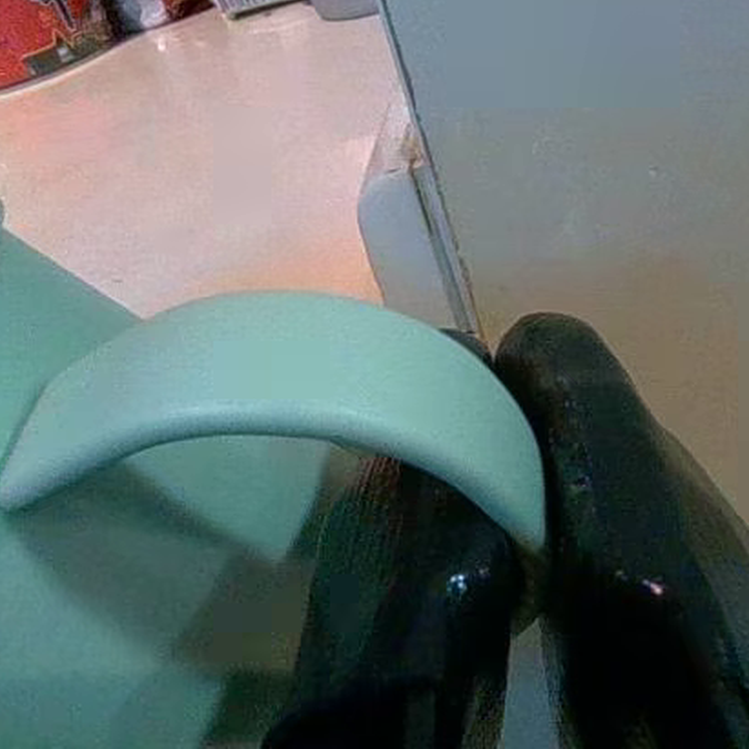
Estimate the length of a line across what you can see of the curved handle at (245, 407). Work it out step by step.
Physical span ~ 4.7 cm
Edges: (43, 390), (530, 432)
Span in pixels = sqrt((530 - 43)**2 + (432 - 390)**2) = 489 px
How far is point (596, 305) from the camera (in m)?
0.134
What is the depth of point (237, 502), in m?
0.087
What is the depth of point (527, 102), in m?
0.113
